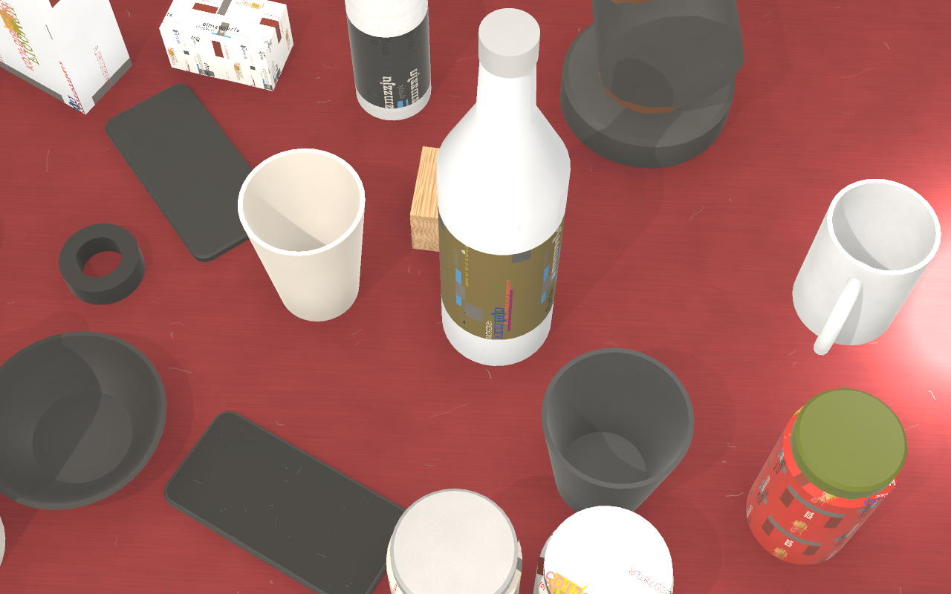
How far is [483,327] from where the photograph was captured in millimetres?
824

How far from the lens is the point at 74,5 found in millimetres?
894

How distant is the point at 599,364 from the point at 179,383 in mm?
288

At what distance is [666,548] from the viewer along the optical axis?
0.70 m

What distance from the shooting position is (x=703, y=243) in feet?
3.01

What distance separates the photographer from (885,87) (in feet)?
3.23

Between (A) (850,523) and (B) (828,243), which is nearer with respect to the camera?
(A) (850,523)

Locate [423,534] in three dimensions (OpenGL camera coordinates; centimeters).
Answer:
(-2.7, -12.4, -66.7)

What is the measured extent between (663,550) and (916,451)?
0.24m

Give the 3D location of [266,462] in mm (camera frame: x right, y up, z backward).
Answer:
(-135, -107, -829)

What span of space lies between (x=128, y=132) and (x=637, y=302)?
39.5 cm

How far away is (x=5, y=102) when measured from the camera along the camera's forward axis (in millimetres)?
974

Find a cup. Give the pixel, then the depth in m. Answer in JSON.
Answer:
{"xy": [307, 219], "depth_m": 0.876}

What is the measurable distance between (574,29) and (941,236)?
319 millimetres

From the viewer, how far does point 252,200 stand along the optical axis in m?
0.82

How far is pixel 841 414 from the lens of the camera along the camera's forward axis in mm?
711

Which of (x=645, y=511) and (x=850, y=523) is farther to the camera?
(x=645, y=511)

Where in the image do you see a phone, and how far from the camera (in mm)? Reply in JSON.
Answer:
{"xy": [185, 168], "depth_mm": 937}
